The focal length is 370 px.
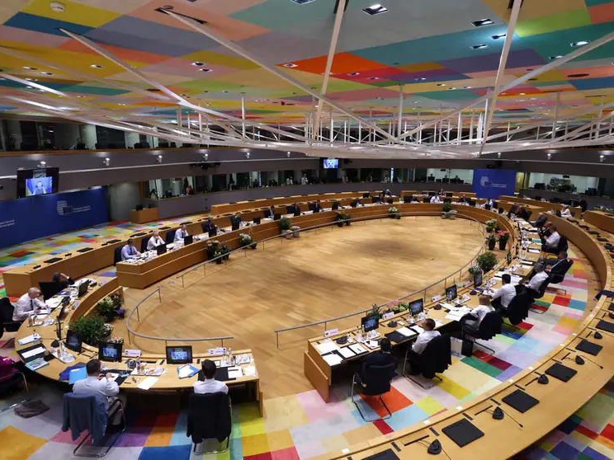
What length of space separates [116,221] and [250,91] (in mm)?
14551

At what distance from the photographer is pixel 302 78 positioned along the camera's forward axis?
608cm

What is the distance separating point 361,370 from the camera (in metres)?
5.53

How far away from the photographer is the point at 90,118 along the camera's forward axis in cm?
687

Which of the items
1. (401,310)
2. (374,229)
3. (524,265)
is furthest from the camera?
(374,229)

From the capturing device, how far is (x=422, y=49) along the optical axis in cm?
447

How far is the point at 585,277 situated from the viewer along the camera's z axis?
1067cm

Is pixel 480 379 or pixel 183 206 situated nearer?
pixel 480 379

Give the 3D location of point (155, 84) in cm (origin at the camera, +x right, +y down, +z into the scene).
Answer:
(-194, -186, 479)

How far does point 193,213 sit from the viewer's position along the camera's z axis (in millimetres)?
21114

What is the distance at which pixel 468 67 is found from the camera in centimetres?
539

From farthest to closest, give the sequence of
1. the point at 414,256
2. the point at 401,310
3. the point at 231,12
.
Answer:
the point at 414,256 → the point at 401,310 → the point at 231,12

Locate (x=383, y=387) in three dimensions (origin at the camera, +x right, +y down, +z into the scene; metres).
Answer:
(1.10, 2.29, 5.40)

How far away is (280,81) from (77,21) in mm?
3451

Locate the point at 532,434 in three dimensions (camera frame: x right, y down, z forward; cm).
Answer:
(234, 212, 386)

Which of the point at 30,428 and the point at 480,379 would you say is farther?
the point at 480,379

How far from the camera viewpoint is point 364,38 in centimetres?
397

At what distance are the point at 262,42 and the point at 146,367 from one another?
4791 mm

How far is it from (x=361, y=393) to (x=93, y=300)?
644 cm

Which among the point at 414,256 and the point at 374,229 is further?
the point at 374,229

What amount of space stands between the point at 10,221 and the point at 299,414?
14.5 meters

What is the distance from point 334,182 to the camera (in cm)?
2794

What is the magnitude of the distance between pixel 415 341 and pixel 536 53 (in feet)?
15.0
